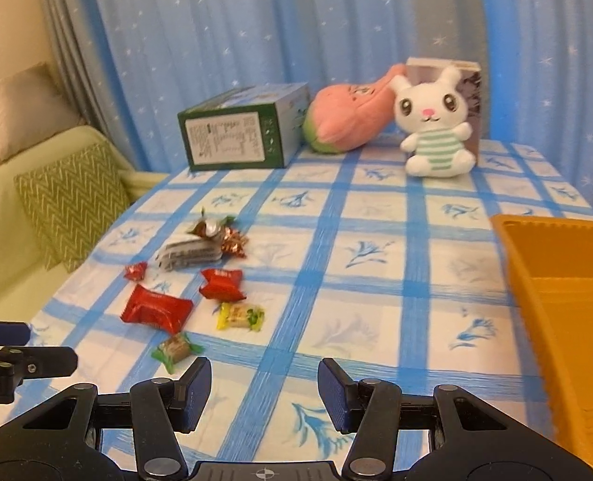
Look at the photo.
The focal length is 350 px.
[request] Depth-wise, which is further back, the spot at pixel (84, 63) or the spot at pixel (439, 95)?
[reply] the spot at pixel (84, 63)
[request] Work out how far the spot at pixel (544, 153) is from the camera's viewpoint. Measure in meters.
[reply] ~0.67 m
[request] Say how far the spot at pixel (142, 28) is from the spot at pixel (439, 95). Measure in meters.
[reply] ~1.08 m
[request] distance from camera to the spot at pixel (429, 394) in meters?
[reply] ~0.24 m
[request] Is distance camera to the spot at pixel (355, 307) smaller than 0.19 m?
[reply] no
